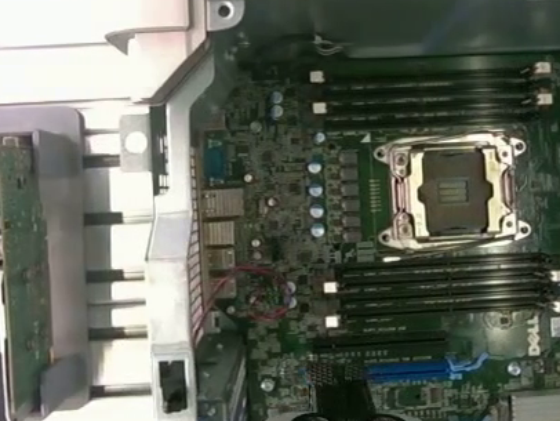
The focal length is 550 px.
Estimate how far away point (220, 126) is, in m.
0.337
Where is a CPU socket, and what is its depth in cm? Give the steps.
Position in the image: (451, 181)
Edges: (393, 194), (514, 188)
Size in the image = sqrt((514 - 393)**2 + (194 - 188)**2) = 121 px
Real size ~ 8.2 cm
Depth = focal length * real size / size in the image = 550 * 8.2 / 121 = 37.3 cm
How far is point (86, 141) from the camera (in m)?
0.379
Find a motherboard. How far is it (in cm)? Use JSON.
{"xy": [402, 209], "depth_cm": 35.9}
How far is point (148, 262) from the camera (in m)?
0.210
